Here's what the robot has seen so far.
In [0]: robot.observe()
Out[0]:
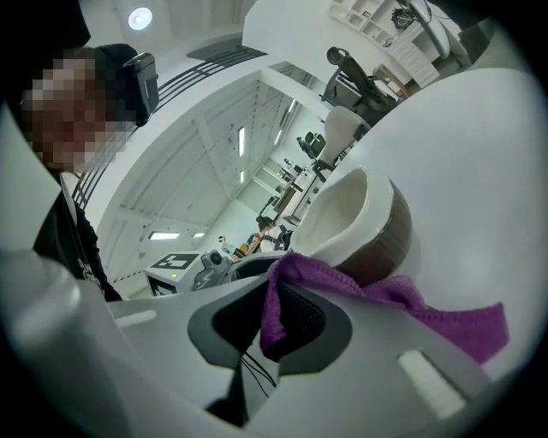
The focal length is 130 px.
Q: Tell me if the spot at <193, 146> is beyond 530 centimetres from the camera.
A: no
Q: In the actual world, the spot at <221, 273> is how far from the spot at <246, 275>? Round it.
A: Around 4 centimetres.
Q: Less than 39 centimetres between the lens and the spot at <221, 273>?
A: yes
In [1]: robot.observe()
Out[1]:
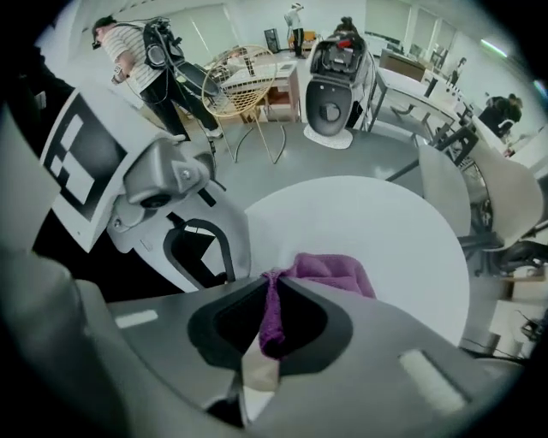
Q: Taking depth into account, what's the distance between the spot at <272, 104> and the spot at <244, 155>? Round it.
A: Around 62 centimetres, point to point.
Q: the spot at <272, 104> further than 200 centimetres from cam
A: no
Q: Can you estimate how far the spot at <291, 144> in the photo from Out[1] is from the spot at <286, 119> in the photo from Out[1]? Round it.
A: It's about 42 centimetres.
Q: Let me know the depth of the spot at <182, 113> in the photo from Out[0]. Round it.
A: The depth is 134 centimetres.
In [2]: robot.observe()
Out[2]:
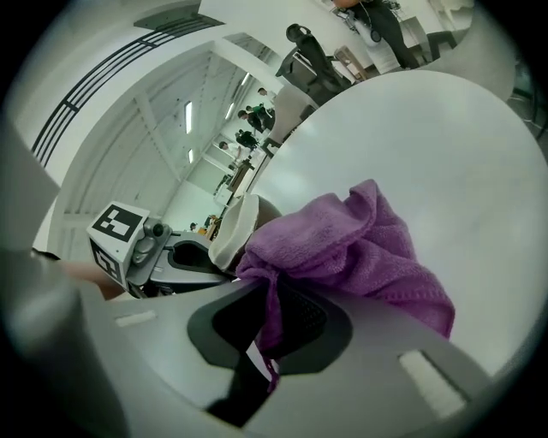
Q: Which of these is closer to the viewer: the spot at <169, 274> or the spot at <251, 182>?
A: It looks like the spot at <169, 274> is nearer.
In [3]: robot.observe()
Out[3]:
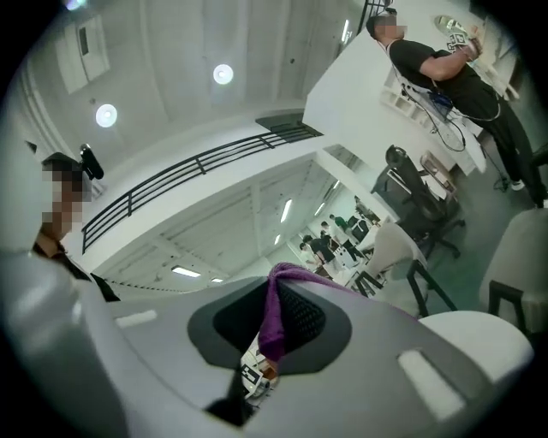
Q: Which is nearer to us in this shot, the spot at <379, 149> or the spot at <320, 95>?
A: The spot at <379, 149> is closer to the camera.
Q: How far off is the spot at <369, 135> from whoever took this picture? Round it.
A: The depth is 218 centimetres.
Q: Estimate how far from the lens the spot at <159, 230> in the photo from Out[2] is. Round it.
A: 15 centimetres from the camera.
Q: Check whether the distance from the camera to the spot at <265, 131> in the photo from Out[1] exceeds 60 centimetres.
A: yes
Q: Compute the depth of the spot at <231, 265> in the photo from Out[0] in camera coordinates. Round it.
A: I'd estimate 19 centimetres.
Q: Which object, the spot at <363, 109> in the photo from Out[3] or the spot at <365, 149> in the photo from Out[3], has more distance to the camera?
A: Farther: the spot at <365, 149> in the photo from Out[3]
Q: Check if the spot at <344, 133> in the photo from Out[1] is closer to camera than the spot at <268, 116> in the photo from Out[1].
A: yes
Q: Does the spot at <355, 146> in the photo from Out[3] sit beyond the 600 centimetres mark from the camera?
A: no
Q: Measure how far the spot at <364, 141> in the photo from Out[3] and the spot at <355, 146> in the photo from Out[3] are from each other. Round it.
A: It's about 27 centimetres.
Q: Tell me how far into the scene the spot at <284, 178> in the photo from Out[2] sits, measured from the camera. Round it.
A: Around 27 centimetres.
